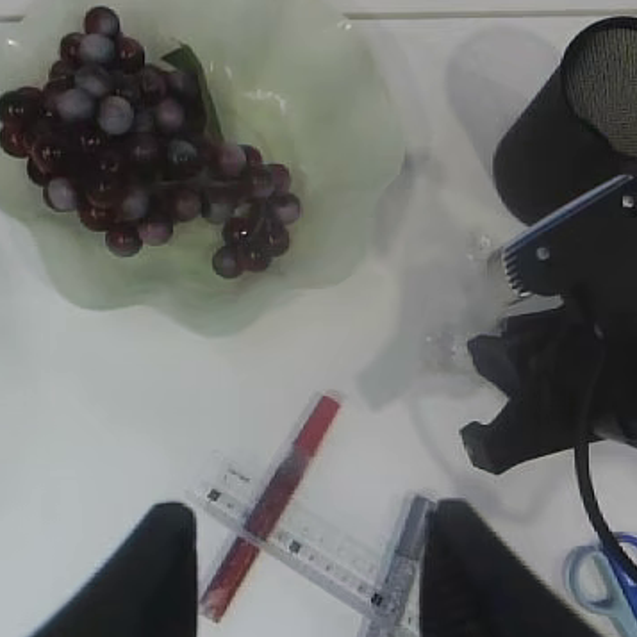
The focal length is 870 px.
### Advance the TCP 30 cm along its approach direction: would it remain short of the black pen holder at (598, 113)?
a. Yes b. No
a

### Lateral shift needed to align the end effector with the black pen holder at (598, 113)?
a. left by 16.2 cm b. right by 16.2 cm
b

